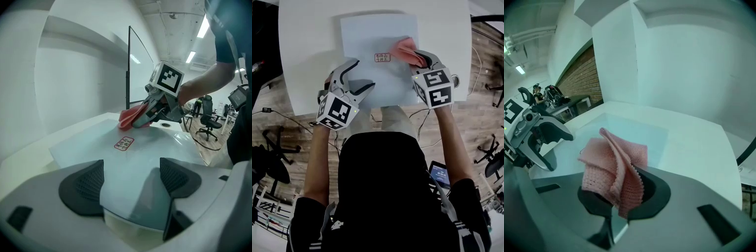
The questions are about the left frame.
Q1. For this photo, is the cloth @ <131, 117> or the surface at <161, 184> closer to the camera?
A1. the surface at <161, 184>

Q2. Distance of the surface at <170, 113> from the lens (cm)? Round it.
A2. 19 centimetres

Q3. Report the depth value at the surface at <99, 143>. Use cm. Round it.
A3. 14 centimetres

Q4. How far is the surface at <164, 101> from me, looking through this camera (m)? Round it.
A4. 0.17 metres

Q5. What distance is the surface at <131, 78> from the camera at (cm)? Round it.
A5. 69 centimetres

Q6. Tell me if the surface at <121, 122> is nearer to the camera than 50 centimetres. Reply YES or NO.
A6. YES

